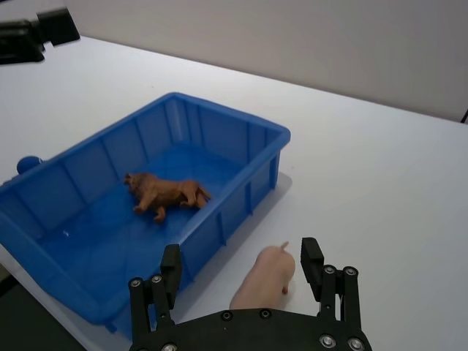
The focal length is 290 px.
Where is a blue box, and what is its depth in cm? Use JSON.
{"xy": [70, 227], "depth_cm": 30.3}
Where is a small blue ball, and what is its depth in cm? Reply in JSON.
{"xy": [26, 164], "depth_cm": 32.7}
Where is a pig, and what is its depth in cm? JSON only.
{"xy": [262, 289], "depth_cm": 20.0}
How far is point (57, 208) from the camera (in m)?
0.29
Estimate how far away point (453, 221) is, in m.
0.29
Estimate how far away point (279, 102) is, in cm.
49.9
